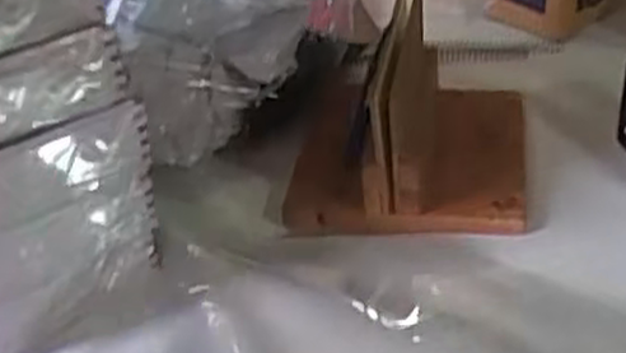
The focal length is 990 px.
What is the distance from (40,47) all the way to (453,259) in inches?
13.50

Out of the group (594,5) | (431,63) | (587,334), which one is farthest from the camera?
(594,5)

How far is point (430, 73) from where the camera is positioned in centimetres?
91.6

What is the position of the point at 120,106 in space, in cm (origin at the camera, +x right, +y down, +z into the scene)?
(-12.6, -4.6, 68.1)

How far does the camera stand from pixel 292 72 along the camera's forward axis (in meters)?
0.94

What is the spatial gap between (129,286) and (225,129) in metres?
0.19

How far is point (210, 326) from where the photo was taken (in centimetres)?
71.4

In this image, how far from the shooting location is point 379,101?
785 mm

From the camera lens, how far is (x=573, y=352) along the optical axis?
0.68 metres

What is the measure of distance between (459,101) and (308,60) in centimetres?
15.1

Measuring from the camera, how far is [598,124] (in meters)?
0.92

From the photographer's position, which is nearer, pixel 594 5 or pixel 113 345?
pixel 113 345

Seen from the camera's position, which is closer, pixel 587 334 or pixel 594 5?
pixel 587 334

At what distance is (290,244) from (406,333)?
0.493ft

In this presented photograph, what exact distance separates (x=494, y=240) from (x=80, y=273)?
31.6 centimetres

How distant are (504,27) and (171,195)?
39.4cm

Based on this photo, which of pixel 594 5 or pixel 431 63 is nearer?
pixel 431 63

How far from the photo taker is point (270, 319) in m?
0.72

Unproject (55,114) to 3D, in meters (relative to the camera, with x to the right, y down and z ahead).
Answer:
(-0.160, -0.038, 0.650)

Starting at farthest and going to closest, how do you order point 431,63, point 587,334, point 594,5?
point 594,5 > point 431,63 > point 587,334

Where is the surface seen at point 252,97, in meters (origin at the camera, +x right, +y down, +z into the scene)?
(-0.052, -0.069, 0.892)

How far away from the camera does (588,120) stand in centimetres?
92.4

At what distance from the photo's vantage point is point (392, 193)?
0.78 m
